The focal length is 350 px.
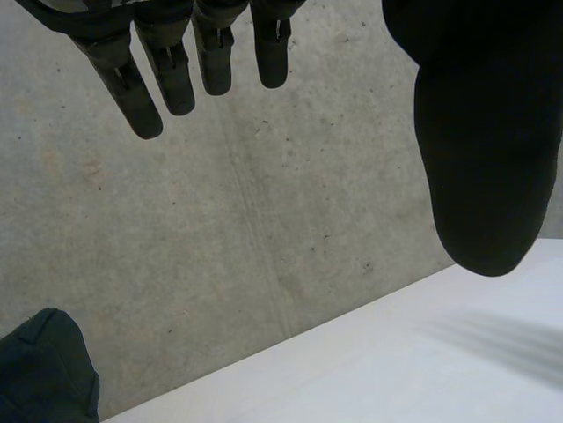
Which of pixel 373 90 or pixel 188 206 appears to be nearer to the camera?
pixel 188 206

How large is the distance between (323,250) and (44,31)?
0.630 meters

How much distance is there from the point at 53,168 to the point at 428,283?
2.488 feet

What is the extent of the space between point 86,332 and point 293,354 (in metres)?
0.351

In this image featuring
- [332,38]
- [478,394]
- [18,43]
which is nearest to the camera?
[478,394]

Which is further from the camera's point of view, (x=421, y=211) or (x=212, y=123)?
(x=421, y=211)

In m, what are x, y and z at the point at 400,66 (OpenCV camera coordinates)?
(0.276, -0.345, 0.801)

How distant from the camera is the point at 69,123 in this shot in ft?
1.889

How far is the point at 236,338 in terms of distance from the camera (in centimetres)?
65.3

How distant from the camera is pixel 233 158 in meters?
0.665

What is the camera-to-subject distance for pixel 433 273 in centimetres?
80.9

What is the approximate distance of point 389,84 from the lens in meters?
0.789

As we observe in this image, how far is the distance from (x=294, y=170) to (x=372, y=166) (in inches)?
7.35

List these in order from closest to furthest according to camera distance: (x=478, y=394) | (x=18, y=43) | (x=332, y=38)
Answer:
(x=478, y=394), (x=18, y=43), (x=332, y=38)

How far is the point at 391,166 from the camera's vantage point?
781mm

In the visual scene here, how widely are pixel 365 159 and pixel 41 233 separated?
2.060 ft

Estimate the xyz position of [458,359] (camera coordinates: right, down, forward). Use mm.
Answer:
(230, 190, 448)

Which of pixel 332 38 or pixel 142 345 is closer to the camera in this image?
pixel 142 345

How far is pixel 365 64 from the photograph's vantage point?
770 mm

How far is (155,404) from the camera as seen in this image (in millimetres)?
578

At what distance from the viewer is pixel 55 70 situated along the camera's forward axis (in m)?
0.571

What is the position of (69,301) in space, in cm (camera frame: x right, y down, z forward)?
(-35.2, 14.4, 56.6)

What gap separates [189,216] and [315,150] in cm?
28.9
